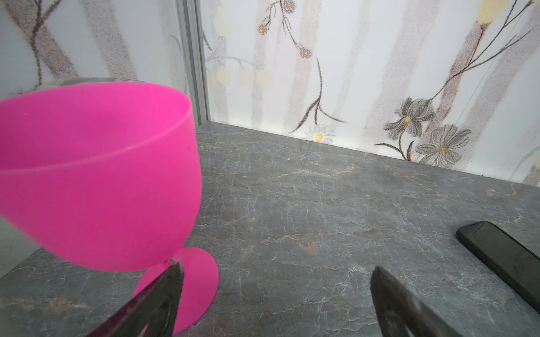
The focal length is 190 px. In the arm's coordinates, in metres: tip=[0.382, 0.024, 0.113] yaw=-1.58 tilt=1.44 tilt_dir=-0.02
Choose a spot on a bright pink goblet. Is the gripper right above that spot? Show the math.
Bright pink goblet: at (96, 175)
Spot straight below the gripper: below the picture
Gap right in the picture ≈ -0.064 m
Gap up in the picture ≈ 0.001 m
Picture right, in the arm's axes = (cos(yaw), sin(yaw)) = (cos(-1.58), sin(-1.58)) = (-0.009, -1.000)
Picture up, in the arm's axes = (-sin(yaw), cos(yaw)) = (1.000, -0.009)
Move = gap right × picture right + gap up × picture up = -0.064 × (-0.009, -1.000) + 0.001 × (1.000, -0.009) = (0.002, 0.064) m
Target = tip + move = (0.382, 0.024) + (0.002, 0.064) = (0.384, 0.088) m
Distance to move = √(0.002² + 0.064²) = 0.064 m
Lined up (within 0.02 m)? 0.064 ≥ 0.02, so no
